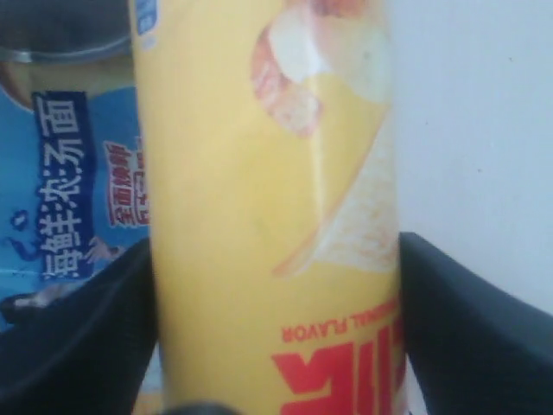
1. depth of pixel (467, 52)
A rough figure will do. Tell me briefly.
203 mm or so.
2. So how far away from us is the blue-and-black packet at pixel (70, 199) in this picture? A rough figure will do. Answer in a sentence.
The blue-and-black packet at pixel (70, 199) sits about 179 mm away.
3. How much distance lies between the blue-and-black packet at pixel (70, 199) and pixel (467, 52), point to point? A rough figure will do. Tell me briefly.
roughly 191 mm
